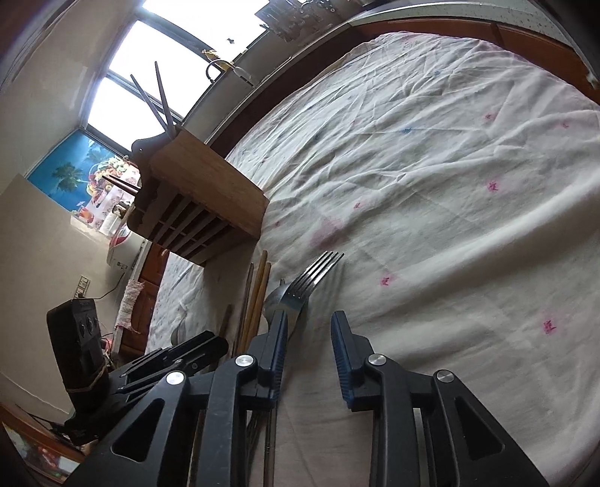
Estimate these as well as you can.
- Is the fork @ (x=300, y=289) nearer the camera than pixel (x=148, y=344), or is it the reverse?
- the fork @ (x=300, y=289)
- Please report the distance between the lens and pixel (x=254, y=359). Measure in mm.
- approx. 80 millimeters
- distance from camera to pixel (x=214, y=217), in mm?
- approx. 202 millimeters
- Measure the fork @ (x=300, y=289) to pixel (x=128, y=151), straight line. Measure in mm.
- approx. 2445 millimeters
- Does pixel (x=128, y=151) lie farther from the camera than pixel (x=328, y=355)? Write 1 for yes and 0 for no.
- 1
